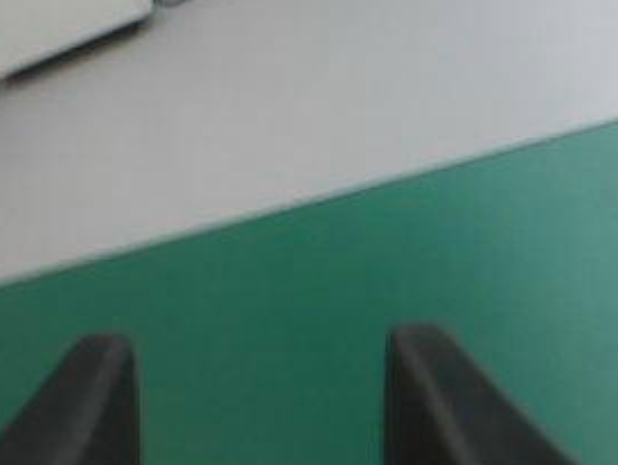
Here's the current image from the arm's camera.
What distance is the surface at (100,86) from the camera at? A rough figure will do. roughly 2.5 m
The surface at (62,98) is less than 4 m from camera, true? yep
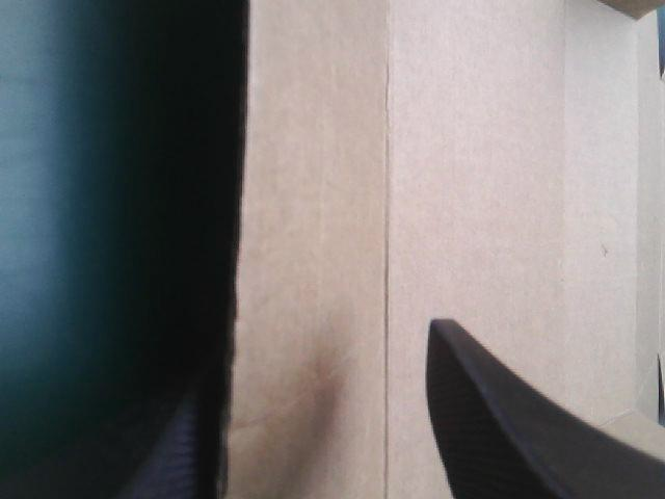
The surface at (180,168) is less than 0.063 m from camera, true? nope
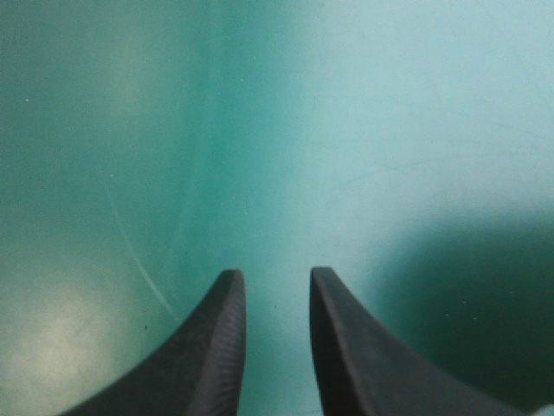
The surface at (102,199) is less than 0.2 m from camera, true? nope
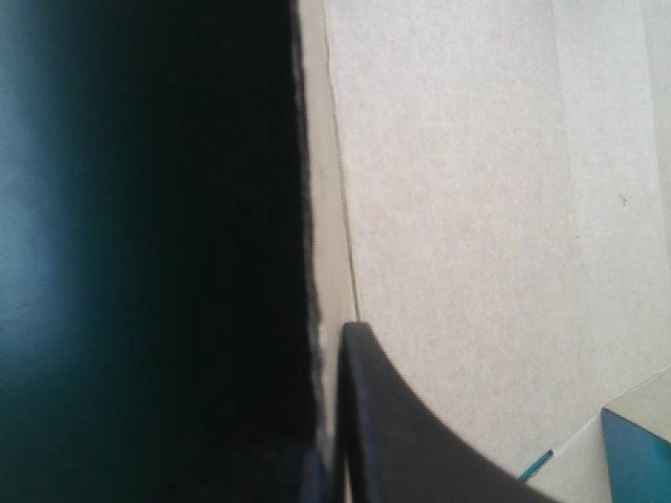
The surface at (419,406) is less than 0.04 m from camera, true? nope
